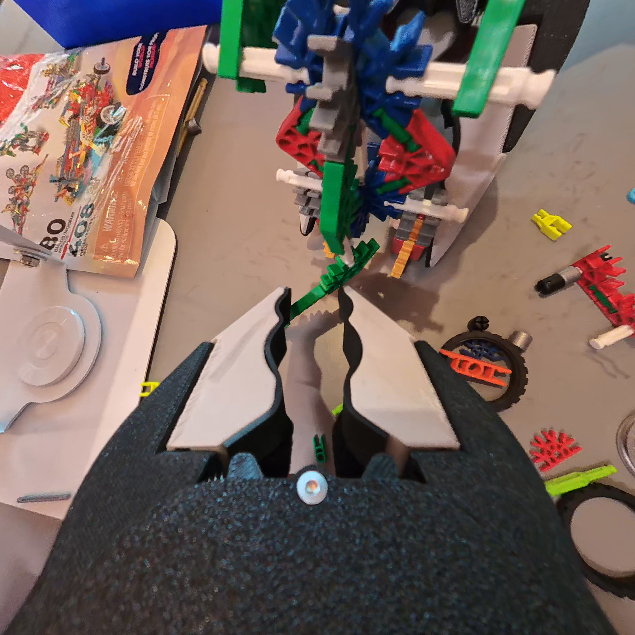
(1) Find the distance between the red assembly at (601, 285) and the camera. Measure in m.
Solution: Depth: 0.144 m.
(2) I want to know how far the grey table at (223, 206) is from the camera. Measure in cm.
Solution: Close to 21.7 cm.
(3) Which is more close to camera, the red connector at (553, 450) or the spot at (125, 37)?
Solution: The red connector at (553, 450), I think.
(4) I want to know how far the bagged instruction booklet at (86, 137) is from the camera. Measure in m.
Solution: That's 0.257 m.
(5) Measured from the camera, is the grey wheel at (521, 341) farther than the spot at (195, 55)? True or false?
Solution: False.
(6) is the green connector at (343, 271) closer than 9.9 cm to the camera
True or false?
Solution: False.
